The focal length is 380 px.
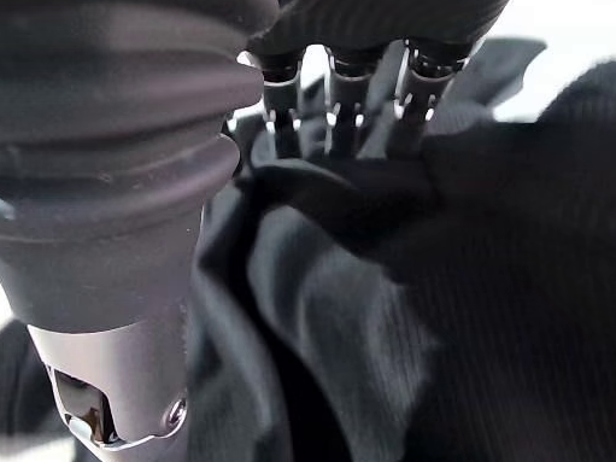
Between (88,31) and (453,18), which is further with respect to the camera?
(453,18)

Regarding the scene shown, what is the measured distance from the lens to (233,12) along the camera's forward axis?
0.06 meters

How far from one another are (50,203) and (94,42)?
0.02m

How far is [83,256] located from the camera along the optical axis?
2.35 inches

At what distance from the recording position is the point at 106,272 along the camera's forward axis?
0.06 metres

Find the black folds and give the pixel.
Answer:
(496,321)

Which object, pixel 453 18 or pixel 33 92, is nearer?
pixel 33 92

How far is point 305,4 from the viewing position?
0.07m

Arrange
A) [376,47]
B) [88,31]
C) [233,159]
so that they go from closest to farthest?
[88,31] < [233,159] < [376,47]

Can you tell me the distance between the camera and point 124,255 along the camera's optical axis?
0.06 meters

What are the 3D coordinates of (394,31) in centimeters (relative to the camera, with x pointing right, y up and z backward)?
(2.1, 5.0, -10.2)

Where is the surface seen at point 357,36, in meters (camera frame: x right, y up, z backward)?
(0.012, 0.049, -0.104)

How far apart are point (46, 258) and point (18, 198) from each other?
0.038 feet

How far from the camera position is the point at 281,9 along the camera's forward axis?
68mm

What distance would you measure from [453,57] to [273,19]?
79 millimetres

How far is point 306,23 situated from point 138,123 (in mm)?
63

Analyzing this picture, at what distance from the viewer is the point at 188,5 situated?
5.1cm

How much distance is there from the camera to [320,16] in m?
0.10
